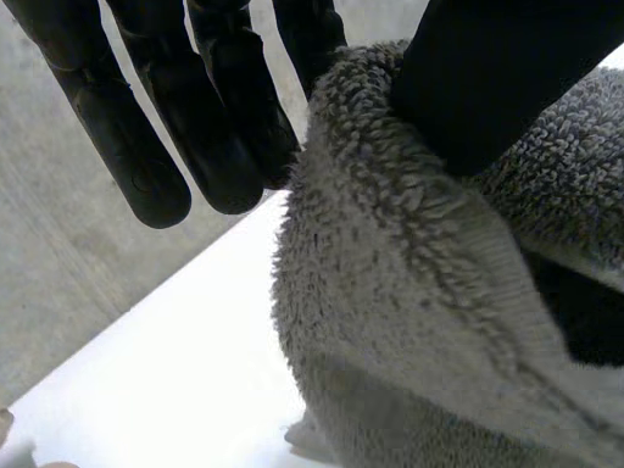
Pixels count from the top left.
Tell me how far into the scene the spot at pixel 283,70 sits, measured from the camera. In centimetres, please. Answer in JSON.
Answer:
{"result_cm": 79.8}
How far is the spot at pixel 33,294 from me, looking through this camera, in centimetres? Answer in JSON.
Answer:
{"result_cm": 57.3}
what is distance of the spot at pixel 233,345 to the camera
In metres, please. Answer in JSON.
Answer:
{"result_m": 0.404}
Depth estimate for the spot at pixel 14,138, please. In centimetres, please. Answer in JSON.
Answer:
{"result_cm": 55.8}
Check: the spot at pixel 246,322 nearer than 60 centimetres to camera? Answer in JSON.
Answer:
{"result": true}
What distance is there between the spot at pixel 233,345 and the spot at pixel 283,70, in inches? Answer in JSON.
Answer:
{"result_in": 21.3}
